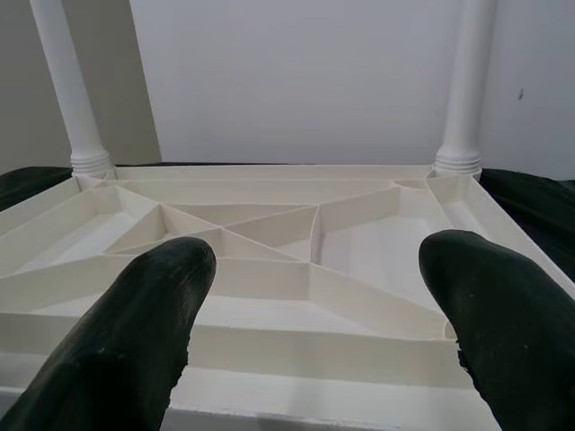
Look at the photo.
Which lies at a shorter distance from the camera: the spot at x=145, y=413 or the spot at x=308, y=309? Tell me briefly. Closer: the spot at x=145, y=413
Who is nearer to the camera, the spot at x=534, y=283 or the spot at x=345, y=363? Tell me briefly. The spot at x=534, y=283 is nearer.
the camera and the spot at x=122, y=302 more than 2.7 cm apart? True or false? true
dist the spot at x=308, y=309 to the spot at x=345, y=363? Tell me briefly. Just about 7.0 cm.
Need depth of the spot at x=48, y=21 from the camera. Tell me briefly. 43.6 cm, roughly.
How much distance separates the camera from the spot at x=478, y=345? Tell me briefly. 7.5 cm, roughly.
Next, the distance between the spot at x=48, y=21 and the spot at x=145, y=413. Tell me briefly. About 52.5 cm, straight-line.
